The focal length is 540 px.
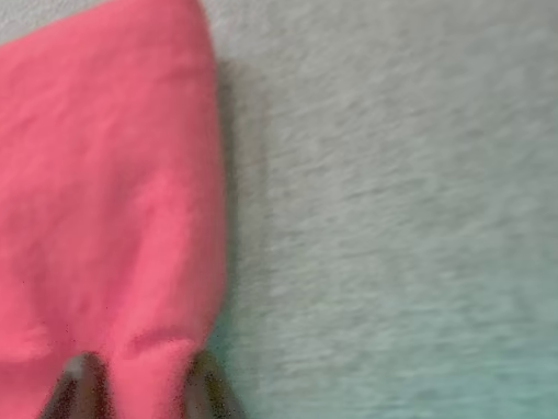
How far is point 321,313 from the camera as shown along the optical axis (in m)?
0.092

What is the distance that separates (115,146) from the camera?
0.094 m

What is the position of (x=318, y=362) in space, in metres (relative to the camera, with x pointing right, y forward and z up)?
(0.007, 0.088, -0.024)

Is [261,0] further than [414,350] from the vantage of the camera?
Yes

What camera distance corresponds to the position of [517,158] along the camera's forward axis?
9.4 centimetres

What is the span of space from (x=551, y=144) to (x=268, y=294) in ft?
0.152

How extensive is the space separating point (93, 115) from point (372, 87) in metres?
0.050

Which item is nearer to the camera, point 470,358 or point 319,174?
point 470,358

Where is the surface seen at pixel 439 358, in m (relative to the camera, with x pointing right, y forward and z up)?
(0.023, 0.083, -0.022)

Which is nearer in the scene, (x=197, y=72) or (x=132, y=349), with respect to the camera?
(x=132, y=349)

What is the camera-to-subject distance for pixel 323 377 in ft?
0.283

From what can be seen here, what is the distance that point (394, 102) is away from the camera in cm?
10.7

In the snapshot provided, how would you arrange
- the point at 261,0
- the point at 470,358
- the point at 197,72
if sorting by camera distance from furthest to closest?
the point at 261,0 > the point at 197,72 > the point at 470,358

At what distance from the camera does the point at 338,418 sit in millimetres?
83

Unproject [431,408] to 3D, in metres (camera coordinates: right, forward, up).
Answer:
(0.022, 0.080, -0.028)

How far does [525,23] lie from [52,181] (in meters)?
0.082

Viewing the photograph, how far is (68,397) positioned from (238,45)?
85 millimetres

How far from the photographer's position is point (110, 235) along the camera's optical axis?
9.1 cm

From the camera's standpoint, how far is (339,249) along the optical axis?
0.096 m

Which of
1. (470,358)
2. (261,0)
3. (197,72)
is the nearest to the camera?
(470,358)

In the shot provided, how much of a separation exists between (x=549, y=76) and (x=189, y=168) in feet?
0.185

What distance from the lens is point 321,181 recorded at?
10.3 centimetres

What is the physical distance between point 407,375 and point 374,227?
0.98 inches
